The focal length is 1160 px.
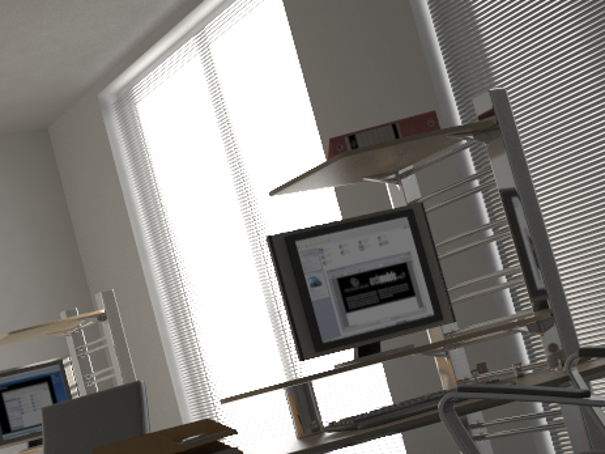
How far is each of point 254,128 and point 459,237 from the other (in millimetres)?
2520

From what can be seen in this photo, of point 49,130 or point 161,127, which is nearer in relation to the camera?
point 161,127

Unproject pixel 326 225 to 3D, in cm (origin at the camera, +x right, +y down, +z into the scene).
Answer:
(7, 0, 343)

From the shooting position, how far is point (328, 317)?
336 cm

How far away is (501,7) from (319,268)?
69.1 inches

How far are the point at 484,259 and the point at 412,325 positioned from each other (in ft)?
4.73

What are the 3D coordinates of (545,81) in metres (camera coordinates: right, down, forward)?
(0.91, -0.54, 4.53)

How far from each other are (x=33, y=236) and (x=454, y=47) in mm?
3726

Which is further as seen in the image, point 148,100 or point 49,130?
point 49,130

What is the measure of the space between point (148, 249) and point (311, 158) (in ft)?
5.48

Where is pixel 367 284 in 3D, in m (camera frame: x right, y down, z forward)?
(0.19, 0.17, 3.43)

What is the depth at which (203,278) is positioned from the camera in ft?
22.1

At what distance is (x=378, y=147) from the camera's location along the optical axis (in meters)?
3.35

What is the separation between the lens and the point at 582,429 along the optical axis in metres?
3.39

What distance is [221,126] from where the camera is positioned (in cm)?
636

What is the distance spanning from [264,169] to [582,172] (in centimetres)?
201

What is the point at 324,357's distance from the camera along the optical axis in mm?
5857

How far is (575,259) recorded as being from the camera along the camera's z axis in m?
4.53

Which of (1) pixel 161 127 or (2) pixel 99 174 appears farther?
(2) pixel 99 174

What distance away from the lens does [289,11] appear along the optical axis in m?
5.60

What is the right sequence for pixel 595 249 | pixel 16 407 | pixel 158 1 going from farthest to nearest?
pixel 158 1
pixel 16 407
pixel 595 249

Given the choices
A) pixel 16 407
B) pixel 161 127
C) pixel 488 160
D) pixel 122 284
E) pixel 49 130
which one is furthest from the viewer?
pixel 49 130

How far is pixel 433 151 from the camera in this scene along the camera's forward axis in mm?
3649
